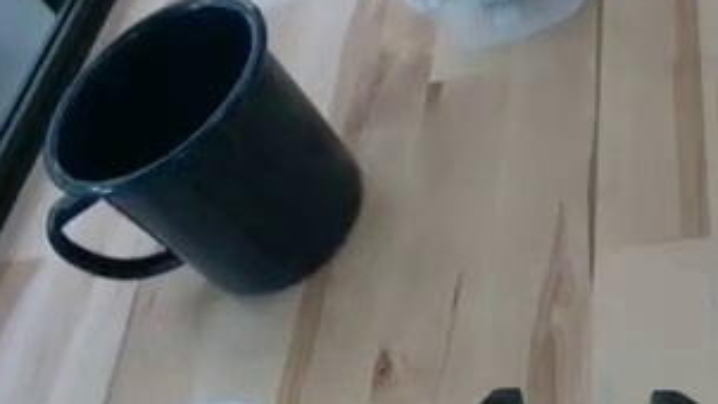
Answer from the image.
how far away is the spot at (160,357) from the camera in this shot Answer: 369mm from the camera.
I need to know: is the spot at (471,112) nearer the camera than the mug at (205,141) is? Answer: no
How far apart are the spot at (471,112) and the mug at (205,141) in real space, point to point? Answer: approx 127mm
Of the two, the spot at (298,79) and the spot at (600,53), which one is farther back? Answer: The spot at (298,79), it's more distant.
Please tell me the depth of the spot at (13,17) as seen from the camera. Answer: About 2856mm.
